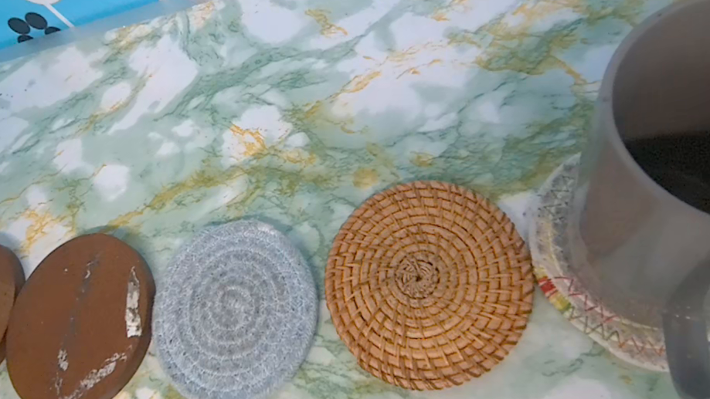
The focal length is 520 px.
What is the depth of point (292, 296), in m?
0.294
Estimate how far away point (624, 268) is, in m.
0.194
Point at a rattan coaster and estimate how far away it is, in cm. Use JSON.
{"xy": [429, 289], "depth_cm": 27.1}
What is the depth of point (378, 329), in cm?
27.2
